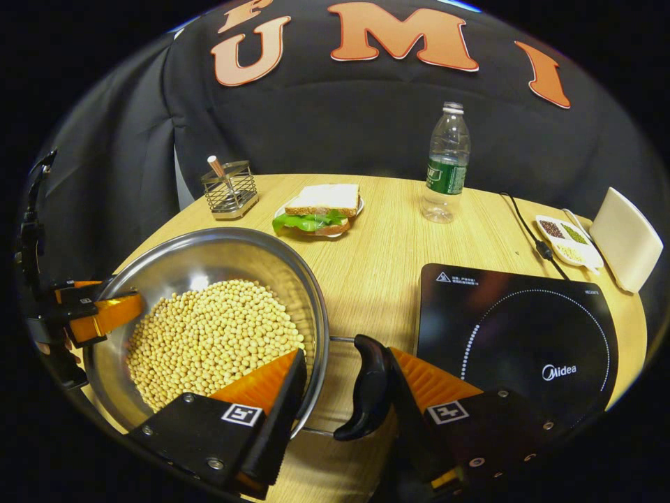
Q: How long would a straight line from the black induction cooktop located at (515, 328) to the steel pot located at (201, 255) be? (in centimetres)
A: 32.4 centimetres.
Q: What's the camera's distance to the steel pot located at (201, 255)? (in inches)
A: 8.7 inches.
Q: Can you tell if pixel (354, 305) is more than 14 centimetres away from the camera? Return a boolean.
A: True
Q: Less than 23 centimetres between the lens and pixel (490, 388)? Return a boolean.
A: True
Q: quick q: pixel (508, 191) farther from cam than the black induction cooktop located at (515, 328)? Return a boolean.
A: True
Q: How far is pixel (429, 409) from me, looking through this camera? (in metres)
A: 0.061 metres.
